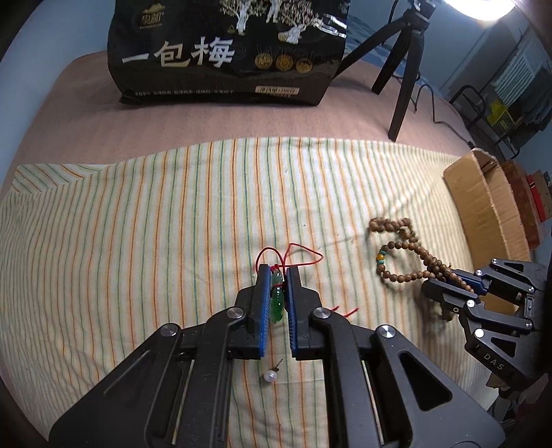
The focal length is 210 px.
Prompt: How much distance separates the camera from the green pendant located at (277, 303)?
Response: approx. 12.4 cm

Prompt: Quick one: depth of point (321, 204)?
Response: approx. 16.5 cm

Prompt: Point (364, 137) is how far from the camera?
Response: approx. 21.7 cm

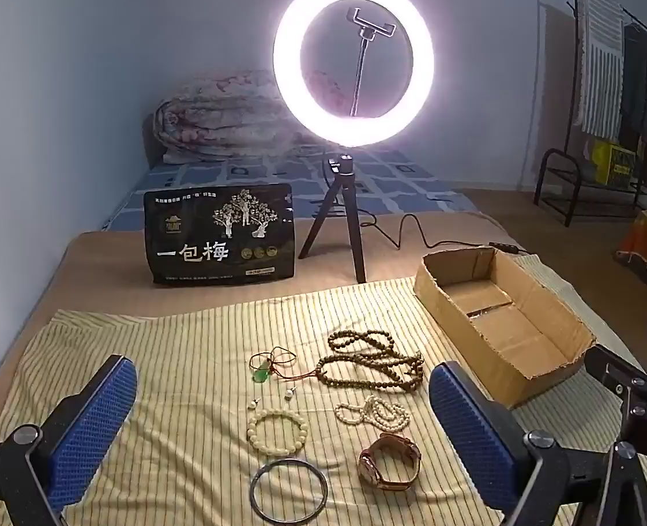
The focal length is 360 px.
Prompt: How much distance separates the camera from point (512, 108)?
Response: approx. 183.8 cm

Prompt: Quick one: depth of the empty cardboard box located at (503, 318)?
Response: approx. 49.4 cm

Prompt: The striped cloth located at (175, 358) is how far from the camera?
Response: approx. 40.1 cm

